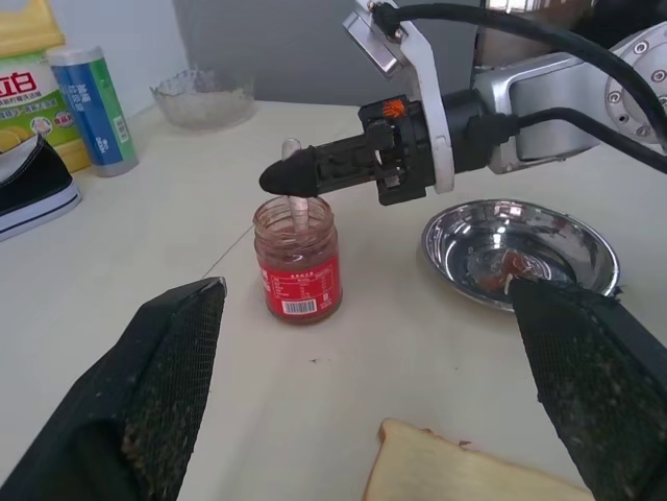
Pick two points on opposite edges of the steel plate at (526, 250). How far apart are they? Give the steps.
Real span: about 13.4 cm
Opposite edges: (431, 264), (605, 239)
Span in the image = sqrt((605 - 431)^2 + (264 - 239)^2) = 176 px
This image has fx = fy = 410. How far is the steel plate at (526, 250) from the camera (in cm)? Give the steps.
Distance from the camera = focal length * real span / span in the image = 410 * 13.4 / 176 = 31.2 cm
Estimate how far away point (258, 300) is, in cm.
32.8
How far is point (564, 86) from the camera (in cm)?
20.7
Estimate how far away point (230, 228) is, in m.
0.414
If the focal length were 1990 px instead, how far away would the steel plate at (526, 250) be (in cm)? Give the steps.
Distance from the camera = focal length * real span / span in the image = 1990 * 13.4 / 176 = 151.5 cm
